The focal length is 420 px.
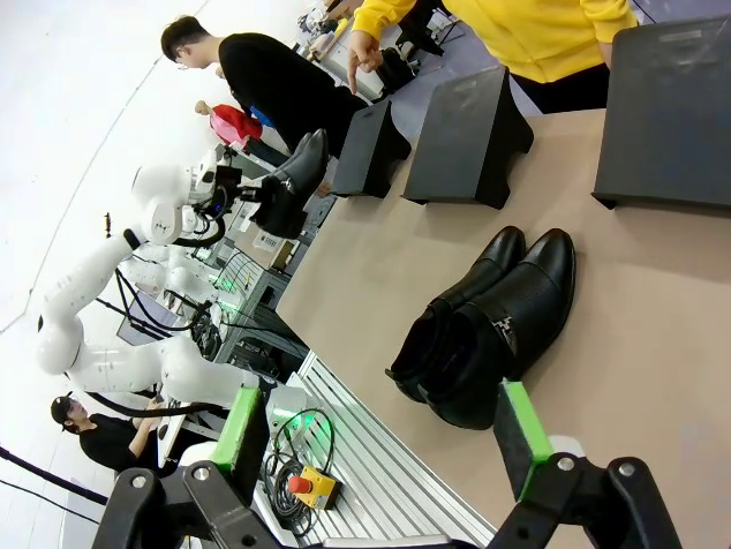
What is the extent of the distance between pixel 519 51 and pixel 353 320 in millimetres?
658

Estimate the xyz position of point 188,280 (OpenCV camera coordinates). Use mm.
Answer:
(-912, 30, 2033)

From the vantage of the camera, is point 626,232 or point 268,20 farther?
point 268,20

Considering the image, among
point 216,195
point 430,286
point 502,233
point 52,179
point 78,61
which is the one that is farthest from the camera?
point 52,179

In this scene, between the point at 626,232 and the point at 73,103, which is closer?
the point at 626,232

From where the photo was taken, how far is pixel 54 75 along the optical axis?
3.212 meters

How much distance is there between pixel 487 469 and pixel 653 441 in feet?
0.652

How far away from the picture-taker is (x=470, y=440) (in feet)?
1.575

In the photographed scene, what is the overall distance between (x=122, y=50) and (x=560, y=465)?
16.264 ft

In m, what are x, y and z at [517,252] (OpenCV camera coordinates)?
(0.203, -0.031, 0.537)

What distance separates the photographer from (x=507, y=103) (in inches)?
24.10

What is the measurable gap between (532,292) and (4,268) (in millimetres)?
5399

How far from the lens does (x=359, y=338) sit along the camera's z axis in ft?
2.611

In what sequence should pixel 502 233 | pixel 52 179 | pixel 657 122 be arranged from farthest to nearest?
1. pixel 52 179
2. pixel 502 233
3. pixel 657 122

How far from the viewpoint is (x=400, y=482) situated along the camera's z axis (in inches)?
27.90

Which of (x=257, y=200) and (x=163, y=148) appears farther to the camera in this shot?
(x=163, y=148)

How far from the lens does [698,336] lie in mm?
310

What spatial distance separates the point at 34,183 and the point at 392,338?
4.767 m

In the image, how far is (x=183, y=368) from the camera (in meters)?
0.905

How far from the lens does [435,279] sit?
698 mm

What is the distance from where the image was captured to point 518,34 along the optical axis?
0.689 metres

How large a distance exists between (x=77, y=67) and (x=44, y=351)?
13.843ft

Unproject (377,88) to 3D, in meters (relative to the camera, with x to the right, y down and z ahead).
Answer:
(0.119, -1.844, 3.881)
